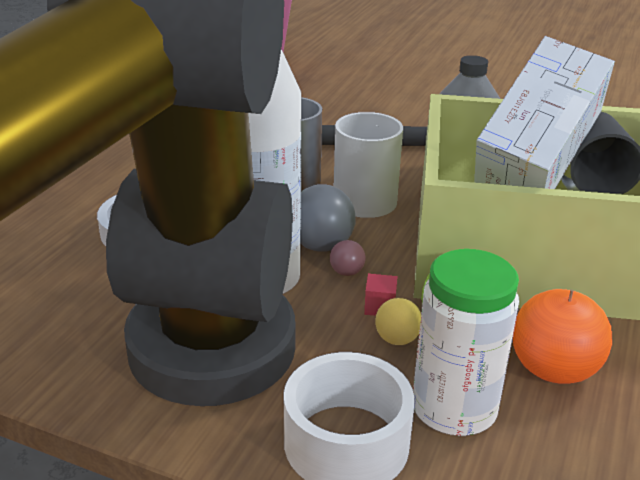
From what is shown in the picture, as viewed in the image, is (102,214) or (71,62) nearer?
(71,62)

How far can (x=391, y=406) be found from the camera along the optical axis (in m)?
0.606

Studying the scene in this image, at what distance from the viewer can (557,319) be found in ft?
2.044

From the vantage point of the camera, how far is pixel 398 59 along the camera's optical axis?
4.194 ft

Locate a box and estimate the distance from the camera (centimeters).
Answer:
[543, 117], 68.9 centimeters

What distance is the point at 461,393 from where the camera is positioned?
0.579m

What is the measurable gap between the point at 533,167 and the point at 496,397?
0.198 meters

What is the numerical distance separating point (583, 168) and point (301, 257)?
0.957ft

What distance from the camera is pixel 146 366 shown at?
62.2 centimetres

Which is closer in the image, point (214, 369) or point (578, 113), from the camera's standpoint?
point (214, 369)

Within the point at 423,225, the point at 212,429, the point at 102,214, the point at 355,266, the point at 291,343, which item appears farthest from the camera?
the point at 102,214

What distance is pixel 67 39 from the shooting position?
1.422 ft

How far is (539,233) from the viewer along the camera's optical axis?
698 millimetres

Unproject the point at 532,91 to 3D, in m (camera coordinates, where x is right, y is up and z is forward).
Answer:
(0.184, 0.129, 0.703)

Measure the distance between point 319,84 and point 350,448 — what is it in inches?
29.30

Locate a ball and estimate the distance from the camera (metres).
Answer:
(347,258), 0.759 metres

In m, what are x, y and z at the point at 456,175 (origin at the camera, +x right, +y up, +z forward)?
(0.150, 0.071, 0.889)

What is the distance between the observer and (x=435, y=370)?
22.80 inches

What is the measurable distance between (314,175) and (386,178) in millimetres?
91
